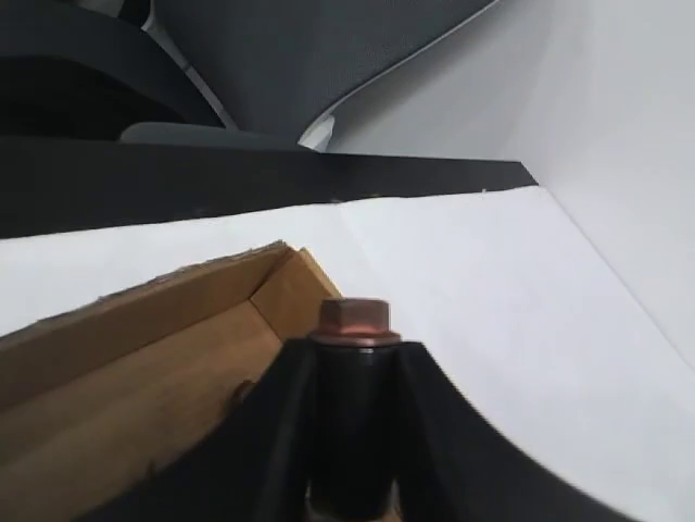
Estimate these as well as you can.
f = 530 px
depth from camera for the point at (x=210, y=95)
A rough figure will do.
=> About 86 centimetres.
depth from camera for the point at (x=12, y=104)
A rough figure will do.
=> About 63 centimetres.
depth from camera for the point at (x=154, y=480)
A rough figure will do.
=> About 7 centimetres.
depth from camera for the point at (x=255, y=37)
A rough figure will do.
=> About 70 centimetres.
depth from camera for the point at (x=38, y=491)
A rough figure will do.
=> About 16 centimetres.
